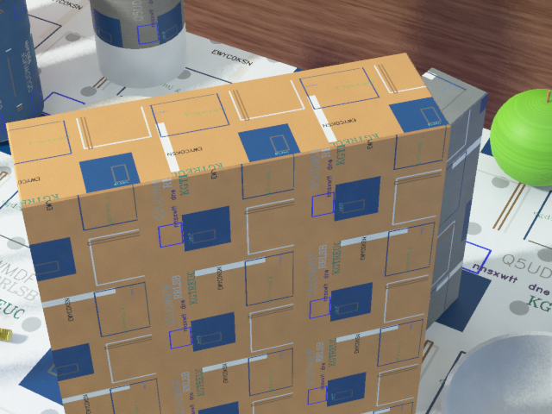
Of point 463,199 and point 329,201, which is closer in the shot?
point 329,201

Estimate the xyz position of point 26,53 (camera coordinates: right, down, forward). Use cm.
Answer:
(-19.0, -11.7, 89.8)

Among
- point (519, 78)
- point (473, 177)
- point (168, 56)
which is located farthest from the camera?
point (519, 78)

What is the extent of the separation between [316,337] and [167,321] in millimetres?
78

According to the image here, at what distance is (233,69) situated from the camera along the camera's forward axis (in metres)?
0.999

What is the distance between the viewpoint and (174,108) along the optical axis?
50.7cm

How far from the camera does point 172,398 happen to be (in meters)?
0.570

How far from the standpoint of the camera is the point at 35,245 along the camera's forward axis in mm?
479

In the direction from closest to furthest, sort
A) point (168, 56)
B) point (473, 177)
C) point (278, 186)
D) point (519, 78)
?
point (278, 186) → point (473, 177) → point (168, 56) → point (519, 78)

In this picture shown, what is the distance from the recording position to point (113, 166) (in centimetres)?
48.0

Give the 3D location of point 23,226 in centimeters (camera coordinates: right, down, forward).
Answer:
(-18.4, 1.4, 86.3)

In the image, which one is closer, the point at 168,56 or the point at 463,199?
the point at 463,199

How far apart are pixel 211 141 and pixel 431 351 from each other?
13.21 inches

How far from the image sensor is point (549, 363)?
2.451ft

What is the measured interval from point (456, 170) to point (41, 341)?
296 millimetres

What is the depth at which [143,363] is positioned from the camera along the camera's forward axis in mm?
547

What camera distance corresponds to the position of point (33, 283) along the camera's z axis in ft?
2.698

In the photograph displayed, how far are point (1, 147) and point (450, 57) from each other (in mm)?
485

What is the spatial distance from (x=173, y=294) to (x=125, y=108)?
0.084 m

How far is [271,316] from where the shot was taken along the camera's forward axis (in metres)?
0.550

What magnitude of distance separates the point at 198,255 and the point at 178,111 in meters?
0.062

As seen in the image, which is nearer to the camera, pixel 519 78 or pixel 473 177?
pixel 473 177

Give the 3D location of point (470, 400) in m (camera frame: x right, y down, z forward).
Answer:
(0.120, 0.120, 0.732)
